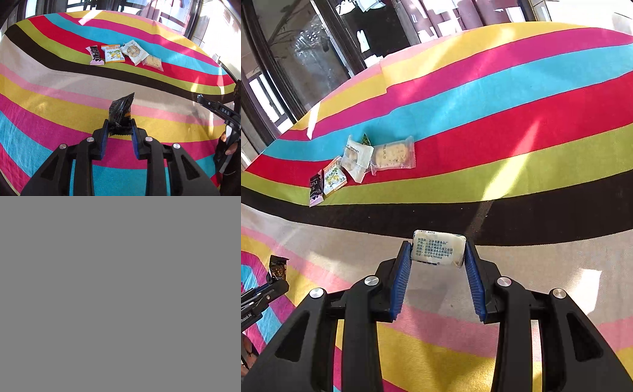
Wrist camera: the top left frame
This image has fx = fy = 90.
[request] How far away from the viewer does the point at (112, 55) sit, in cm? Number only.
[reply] 24.7
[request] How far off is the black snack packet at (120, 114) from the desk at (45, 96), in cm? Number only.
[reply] 15.3
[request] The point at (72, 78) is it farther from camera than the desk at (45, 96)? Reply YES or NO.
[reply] YES.
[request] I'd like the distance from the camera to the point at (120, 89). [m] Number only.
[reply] 0.190
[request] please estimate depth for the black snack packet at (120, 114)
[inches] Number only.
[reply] 4.3
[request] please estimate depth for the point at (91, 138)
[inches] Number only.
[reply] 3.1
